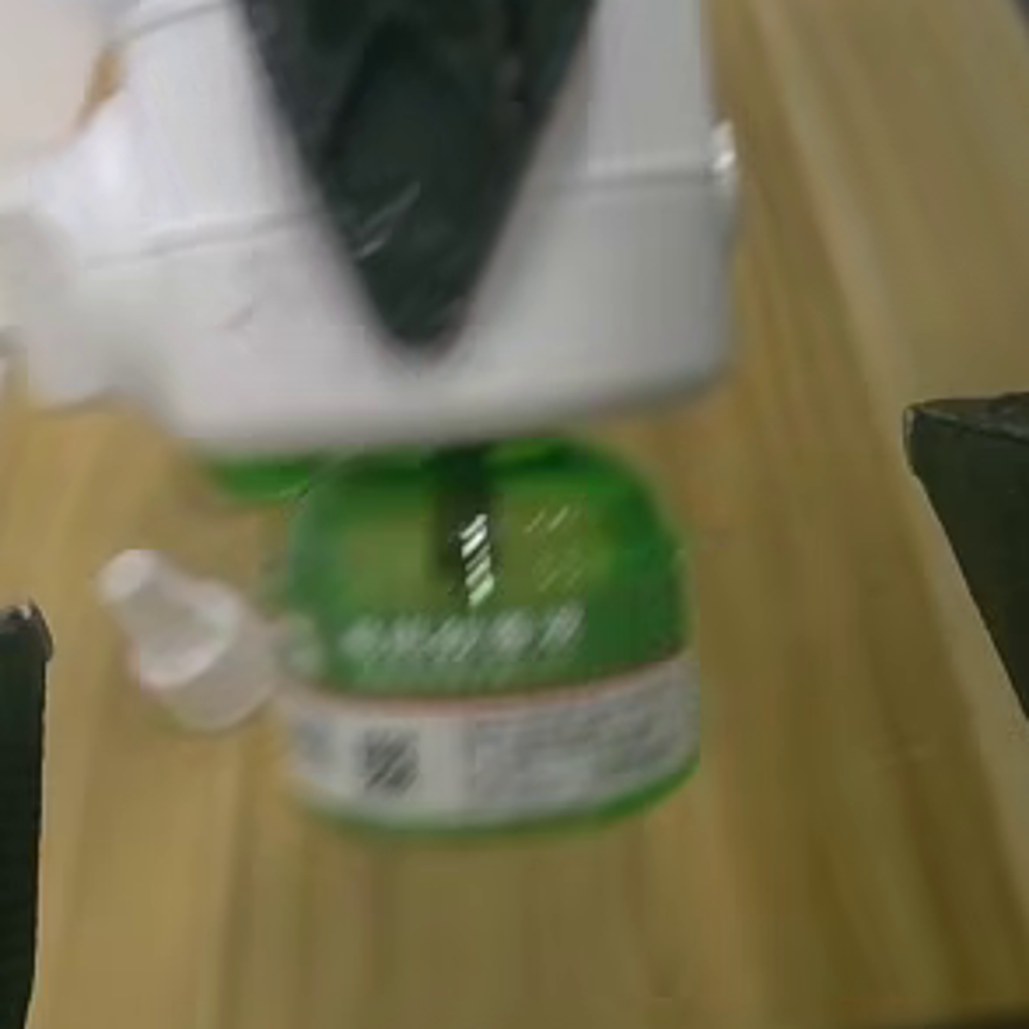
With the gripper at the image centre, which of its sides is less likely to bump the small white cap at (204, 659), right or left?
right
If the small white cap at (204, 659) were shoved sideways into the green translucent liquid bottle at (491, 677), which side of the small white cap at (204, 659) would take the hit, right or left, as the camera sees it?
right
If the only one of the green translucent liquid bottle at (491, 677) and the small white cap at (204, 659) left unmoved is the one nearest the lens, is the green translucent liquid bottle at (491, 677) left unmoved?
yes
If the gripper always grabs whichever remaining object is closest to the camera, would it grab the green translucent liquid bottle at (491, 677) later than the small white cap at (204, 659)?
no
